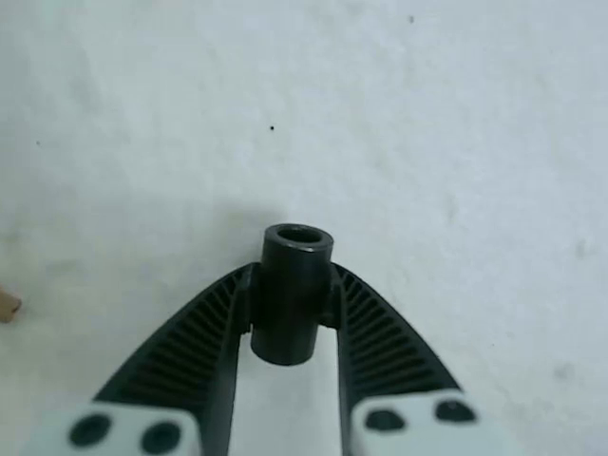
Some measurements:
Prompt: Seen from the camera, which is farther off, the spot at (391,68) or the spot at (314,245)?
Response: The spot at (391,68)

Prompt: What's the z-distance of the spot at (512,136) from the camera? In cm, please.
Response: 17.1 cm

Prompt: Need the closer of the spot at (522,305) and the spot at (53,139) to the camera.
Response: The spot at (53,139)

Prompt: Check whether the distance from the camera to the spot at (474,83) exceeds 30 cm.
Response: Nope

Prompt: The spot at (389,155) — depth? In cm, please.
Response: 16.6 cm

